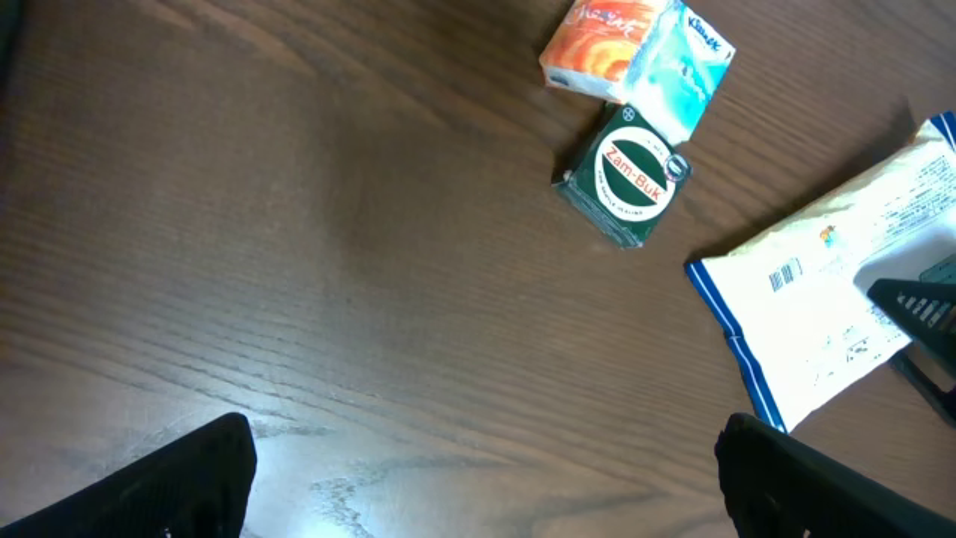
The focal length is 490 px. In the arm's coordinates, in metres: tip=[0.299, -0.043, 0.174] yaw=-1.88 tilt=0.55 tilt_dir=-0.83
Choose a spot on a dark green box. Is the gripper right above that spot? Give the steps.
Dark green box: pixel (625, 178)
Spot straight below the gripper: (383, 335)
Gap right in the picture: about 0.137 m
Gap up in the picture: about 0.092 m
Picture right, in the arm's axes = (cos(yaw), sin(yaw)) = (cos(-1.88), sin(-1.88)) = (-0.304, -0.953)
Picture up, in the arm's axes = (-sin(yaw), cos(yaw)) = (0.953, -0.304)
Move = gap right * picture right + gap up * picture up = 0.137 * (-0.304, -0.953) + 0.092 * (0.953, -0.304) = (0.046, -0.159) m
Goal = tip + move = (0.299, -0.043) + (0.046, -0.159) = (0.345, -0.202) m
Length of the move = sqrt(0.046^2 + (-0.159)^2) = 0.166 m
Lined up (within 0.02 m)? 0.166 >= 0.02, so no
